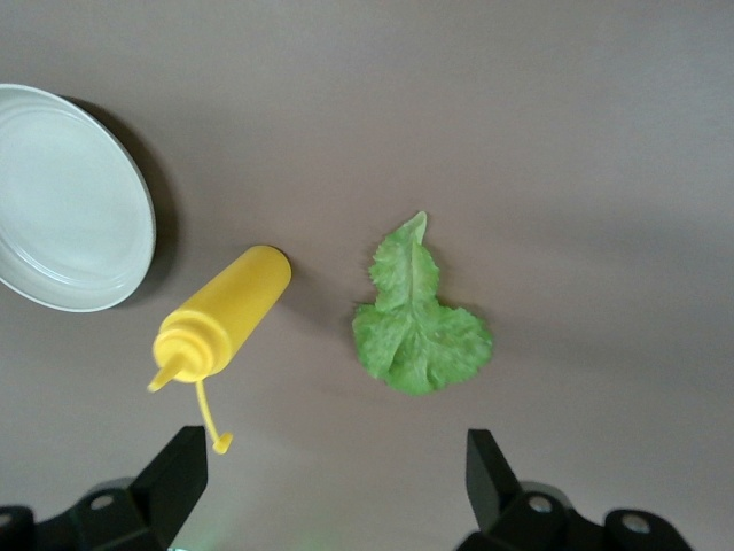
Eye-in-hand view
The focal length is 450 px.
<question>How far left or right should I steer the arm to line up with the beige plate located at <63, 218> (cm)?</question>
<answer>left 26.9</answer>
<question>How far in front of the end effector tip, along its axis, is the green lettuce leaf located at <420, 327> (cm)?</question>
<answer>22.5</answer>
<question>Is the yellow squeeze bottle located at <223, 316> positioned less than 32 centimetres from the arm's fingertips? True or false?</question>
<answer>true</answer>
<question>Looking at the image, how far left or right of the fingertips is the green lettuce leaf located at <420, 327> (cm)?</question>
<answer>right 5.7</answer>
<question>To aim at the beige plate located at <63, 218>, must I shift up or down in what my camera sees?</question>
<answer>up</answer>
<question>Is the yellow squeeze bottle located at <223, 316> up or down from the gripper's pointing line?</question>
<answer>up</answer>
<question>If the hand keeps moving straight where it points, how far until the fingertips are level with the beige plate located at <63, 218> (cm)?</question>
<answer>25.6</answer>
